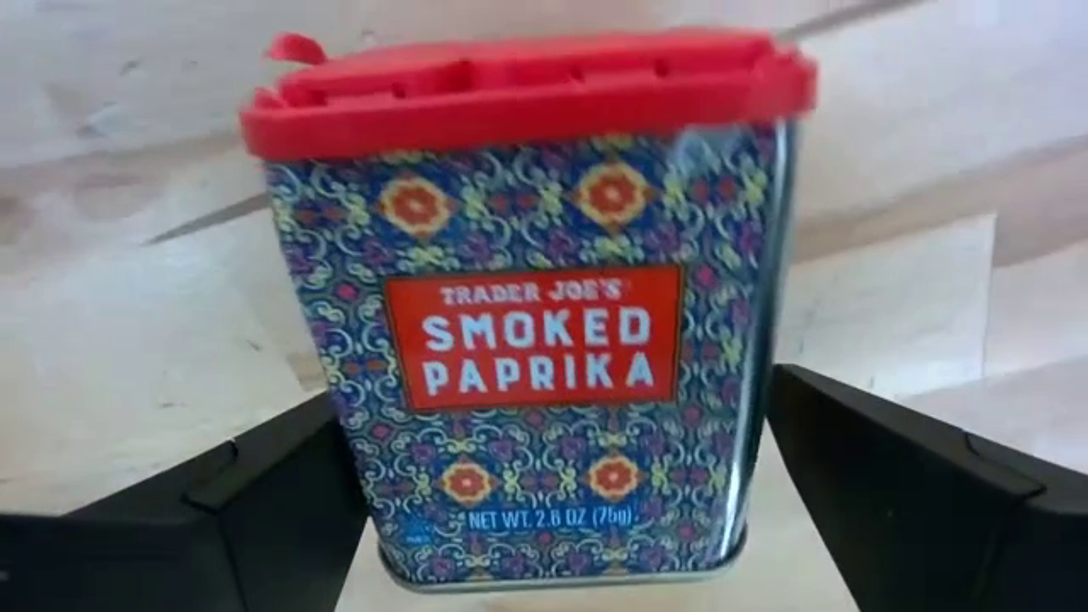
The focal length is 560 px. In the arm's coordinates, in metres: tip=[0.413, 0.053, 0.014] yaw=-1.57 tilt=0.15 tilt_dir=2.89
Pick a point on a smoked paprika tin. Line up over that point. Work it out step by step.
Smoked paprika tin: pixel (536, 323)
Going straight down, the gripper lands at: (594, 394)
Error right in the image ~ -0.011 m
Error up in the image ~ 0.032 m
Image right, in the arm's axes = (cos(yaw), sin(yaw)) = (cos(-1.57), sin(-1.57)) = (0.001, -1.000)
Image up, in the arm's axes = (-sin(yaw), cos(yaw)) = (1.000, 0.001)
Move = error right * image right + error up * image up = -0.011 * (0.001, -1.000) + 0.032 * (1.000, 0.001) = (0.032, 0.011) m
Goal = tip + move = (0.413, 0.053) + (0.032, 0.011) = (0.445, 0.064) m
Length of the move = sqrt(0.032**2 + 0.011**2) = 0.034 m
Already lined up (within 0.02 m)? 0.034 >= 0.02, so no
